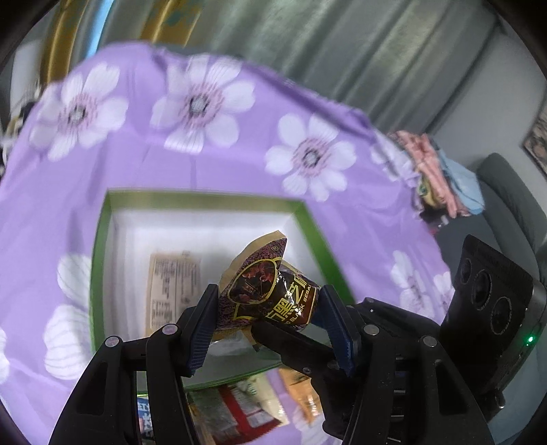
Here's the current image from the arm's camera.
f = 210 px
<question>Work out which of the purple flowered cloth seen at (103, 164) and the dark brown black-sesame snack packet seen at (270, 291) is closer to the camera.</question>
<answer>the dark brown black-sesame snack packet</answer>
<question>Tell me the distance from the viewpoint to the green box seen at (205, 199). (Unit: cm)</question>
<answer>about 24.5 cm</answer>
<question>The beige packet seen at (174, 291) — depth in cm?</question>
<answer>about 20.2 cm</answer>
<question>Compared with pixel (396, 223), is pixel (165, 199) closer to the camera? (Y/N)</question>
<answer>Y</answer>
